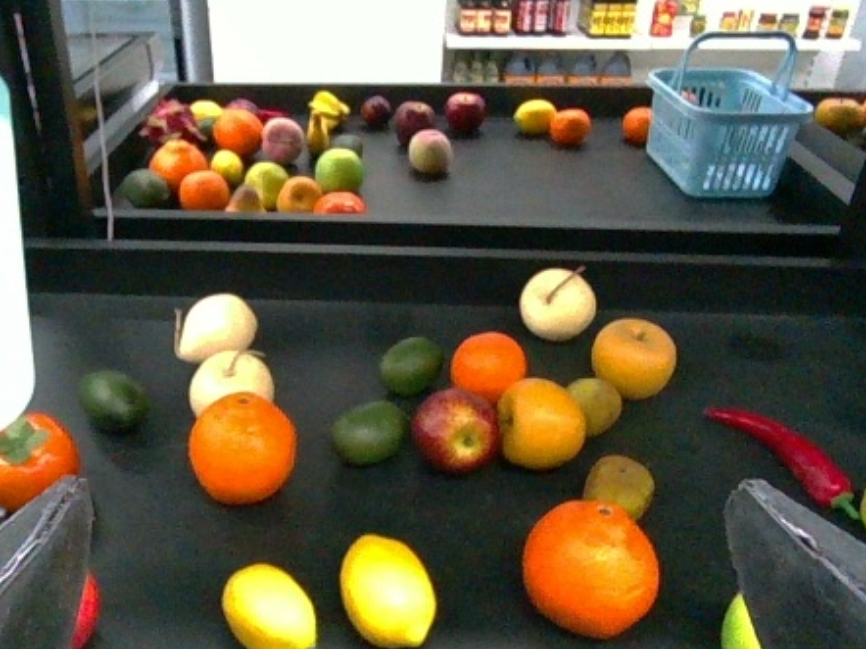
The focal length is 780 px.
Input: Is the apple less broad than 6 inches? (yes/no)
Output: Yes
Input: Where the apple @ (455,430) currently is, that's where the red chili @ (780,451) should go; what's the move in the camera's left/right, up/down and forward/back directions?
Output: 12.9 inches to the left, then 1.0 inches up, then 1.2 inches back
